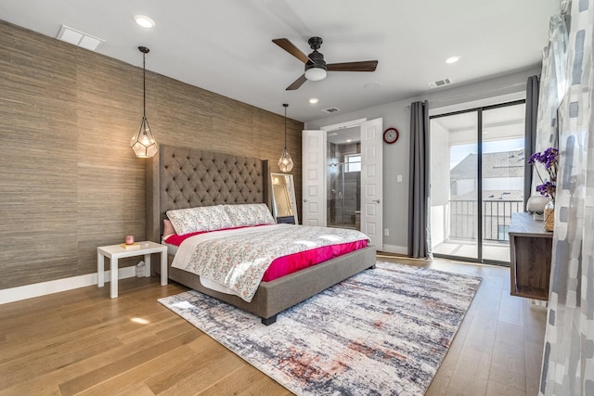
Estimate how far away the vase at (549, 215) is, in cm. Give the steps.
Edges: (549, 200), (548, 232)
Physical span ≈ 18.5 cm
Span in pixels = √((549 - 548)² + (232 - 200)²) = 32 px
Focal length ≈ 260 px
Distance from the camera = focal length × physical span / span in pixels = 260 × 18.5 / 32 = 150.3 cm
